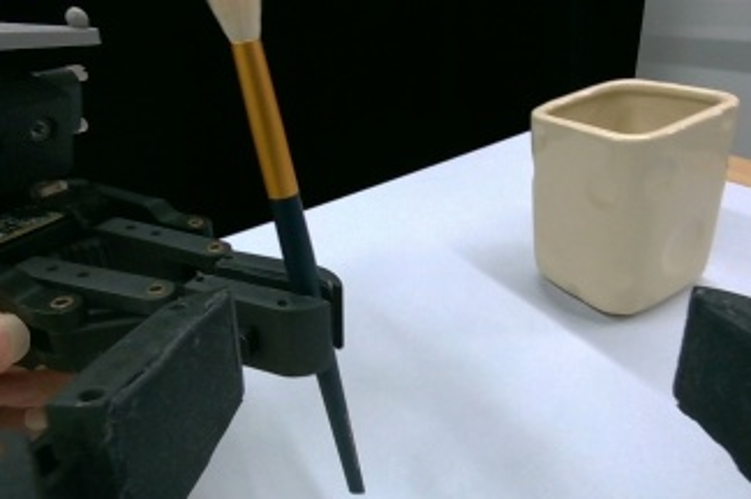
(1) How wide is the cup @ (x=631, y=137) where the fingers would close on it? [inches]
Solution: 3.7 inches
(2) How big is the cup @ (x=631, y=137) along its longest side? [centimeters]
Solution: 13.5 centimeters
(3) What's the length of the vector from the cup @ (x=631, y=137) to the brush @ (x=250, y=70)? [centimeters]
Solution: 17.1 centimeters
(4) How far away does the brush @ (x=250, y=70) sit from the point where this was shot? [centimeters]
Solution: 11.7 centimeters
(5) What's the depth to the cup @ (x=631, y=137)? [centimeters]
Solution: 22.2 centimeters
